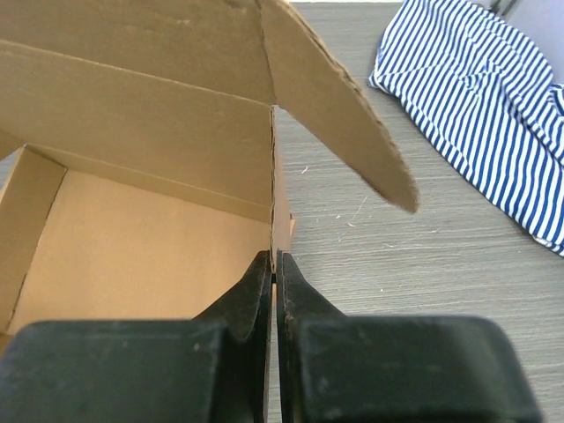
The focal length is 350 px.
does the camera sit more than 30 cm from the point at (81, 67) No.
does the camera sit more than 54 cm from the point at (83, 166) No.
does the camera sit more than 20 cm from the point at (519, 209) Yes.
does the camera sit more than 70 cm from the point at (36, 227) No.
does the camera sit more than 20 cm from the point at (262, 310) No.
